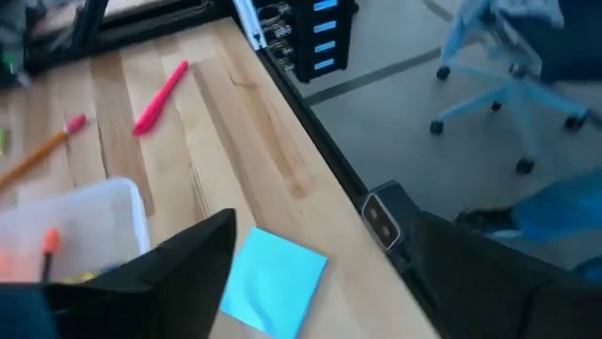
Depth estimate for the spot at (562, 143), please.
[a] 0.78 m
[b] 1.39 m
b
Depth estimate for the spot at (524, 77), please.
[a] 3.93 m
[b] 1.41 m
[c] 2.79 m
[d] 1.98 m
b
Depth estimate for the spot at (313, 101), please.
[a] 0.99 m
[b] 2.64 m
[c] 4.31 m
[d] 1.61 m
d
